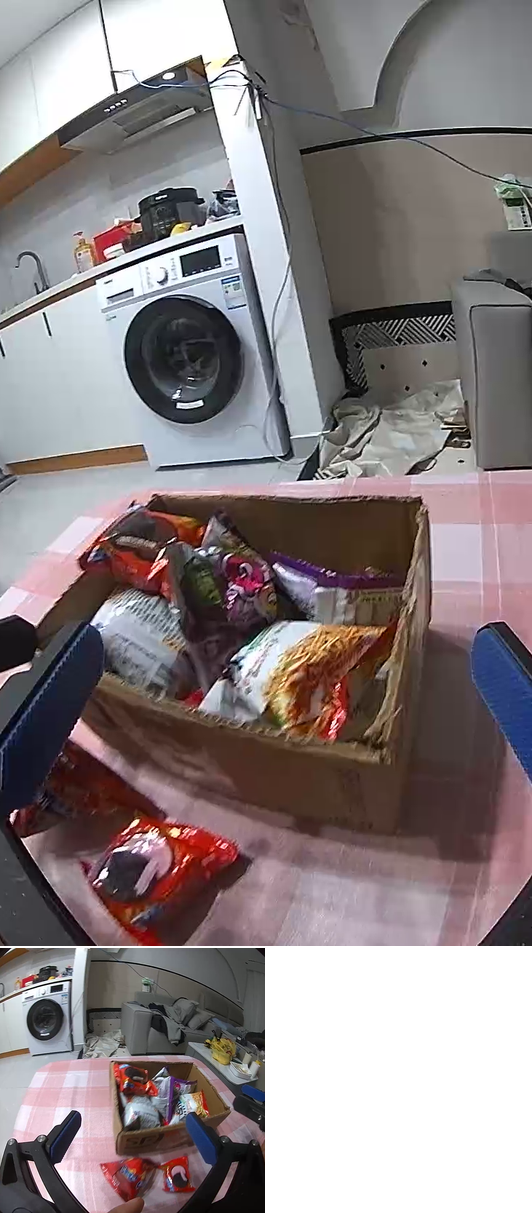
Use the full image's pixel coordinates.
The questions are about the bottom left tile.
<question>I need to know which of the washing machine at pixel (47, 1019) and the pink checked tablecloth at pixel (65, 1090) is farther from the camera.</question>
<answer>the washing machine</answer>
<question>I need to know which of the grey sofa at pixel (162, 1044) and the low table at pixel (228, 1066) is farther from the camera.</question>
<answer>the grey sofa</answer>
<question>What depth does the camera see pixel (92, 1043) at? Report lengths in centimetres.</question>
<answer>213.9 cm</answer>
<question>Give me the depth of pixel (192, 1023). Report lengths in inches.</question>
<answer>85.6 in</answer>
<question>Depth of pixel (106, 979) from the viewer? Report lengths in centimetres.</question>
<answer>185.7 cm</answer>
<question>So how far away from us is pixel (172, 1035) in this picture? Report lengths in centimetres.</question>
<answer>185.9 cm</answer>
